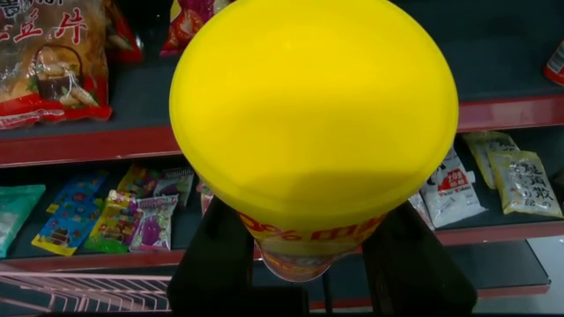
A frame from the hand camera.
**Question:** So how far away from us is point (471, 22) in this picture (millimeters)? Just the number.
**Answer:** 476

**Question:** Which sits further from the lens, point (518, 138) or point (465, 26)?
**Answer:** point (518, 138)

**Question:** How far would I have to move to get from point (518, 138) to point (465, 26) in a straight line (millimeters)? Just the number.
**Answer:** 528

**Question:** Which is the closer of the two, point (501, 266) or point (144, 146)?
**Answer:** point (144, 146)

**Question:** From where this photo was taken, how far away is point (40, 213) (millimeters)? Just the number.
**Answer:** 817

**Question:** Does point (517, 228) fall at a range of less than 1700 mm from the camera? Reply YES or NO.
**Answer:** YES

